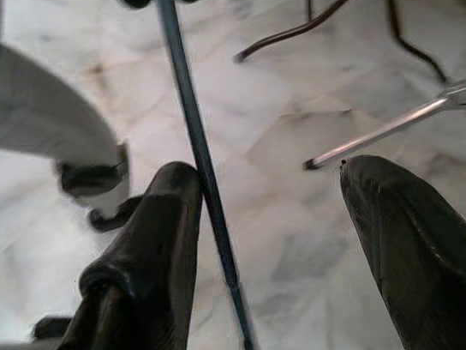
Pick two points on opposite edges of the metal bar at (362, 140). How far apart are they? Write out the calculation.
True size: about 35.1 cm
Opposite edges: (304, 168), (448, 100)
Apparent size = sqrt((448 - 304)^2 + (168 - 100)^2) = 159 px
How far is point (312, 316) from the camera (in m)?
0.743
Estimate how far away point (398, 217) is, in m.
0.070
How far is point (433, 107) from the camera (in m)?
0.682
